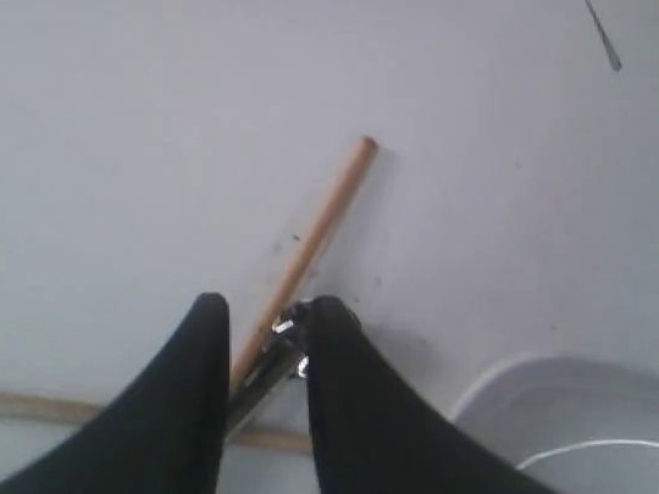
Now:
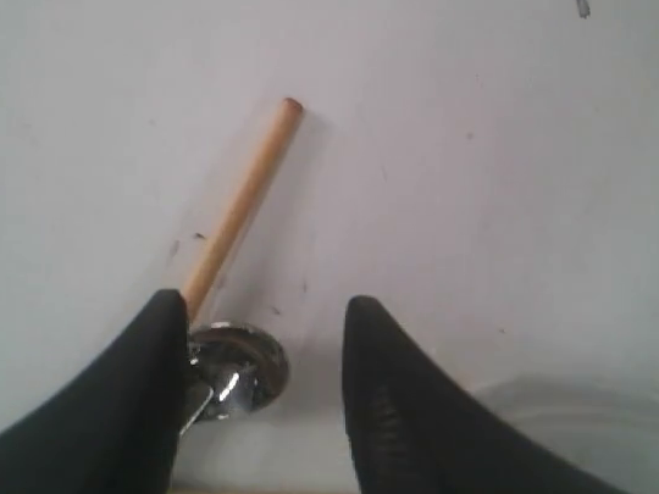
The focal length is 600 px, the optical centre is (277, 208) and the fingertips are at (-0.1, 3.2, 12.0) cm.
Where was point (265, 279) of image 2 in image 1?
[347, 274]
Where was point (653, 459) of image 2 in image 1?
out of view
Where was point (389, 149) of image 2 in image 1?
[449, 175]
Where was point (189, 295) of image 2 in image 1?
[286, 280]
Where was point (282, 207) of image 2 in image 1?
[360, 219]
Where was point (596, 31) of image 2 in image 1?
[626, 83]
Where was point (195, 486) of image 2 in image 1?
[288, 430]
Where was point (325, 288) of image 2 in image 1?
[396, 283]
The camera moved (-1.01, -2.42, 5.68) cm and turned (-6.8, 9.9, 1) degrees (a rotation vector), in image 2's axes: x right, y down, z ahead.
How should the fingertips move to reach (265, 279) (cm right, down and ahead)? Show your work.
In image 1: (347, 274)
Lens distortion: small
With the camera's turn undone = (347, 274) rotated by (6.8, -9.9, -1) degrees = (243, 202)
Disparity in y = 202 − 279 = -77 px
Pixels from centre = 202 − 208 = -6 px
Depth = (focal length × move down − pixels from centre × move ahead) ÷ disparity = (600 × (-2.42) − (-6) × 5.68) ÷ (-77) = (-1452 − (-34.08)) ÷ (-77) = -1417.92 ÷ (-77) = 18.4 cm
Right of the camera = (x − centre x) × depth ÷ focal length = (265 − 277) × 18.4 ÷ 600 = -0.4 cm
Down from the camera = (y − centre y) × depth ÷ focal length = (279 − 208) × 18.4 ÷ 600 = 2.2 cm
From the fingertips = (right, down, depth) − fingertips = (-0.4, 2.2, 18.4) − (-0.1, 3.2, 12.0) = (-0.3, -1.0, 6.4) cm
Would the fingertips close on that exact spot? no
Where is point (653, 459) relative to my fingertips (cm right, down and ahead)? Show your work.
In image 1: out of view, so can't triangulate
Depth by eye ≈ 21.8 cm
Right of the camera ≈ 13.5 cm
Down from the camera ≈ 9.0 cm
From the fingertips = (right, down, depth) − fingertips = (13.5, 9.0, 21.8) − (-0.1, 3.2, 12.0) = (13.6, 5.8, 9.8) cm
Would the fingertips close on that exact spot? no
